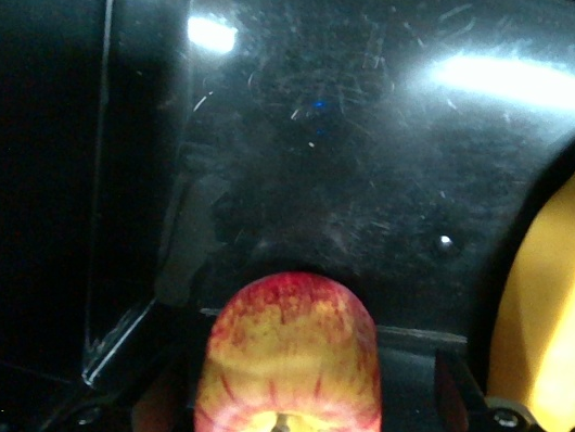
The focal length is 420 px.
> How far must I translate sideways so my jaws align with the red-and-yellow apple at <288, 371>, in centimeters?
0.4 cm left.
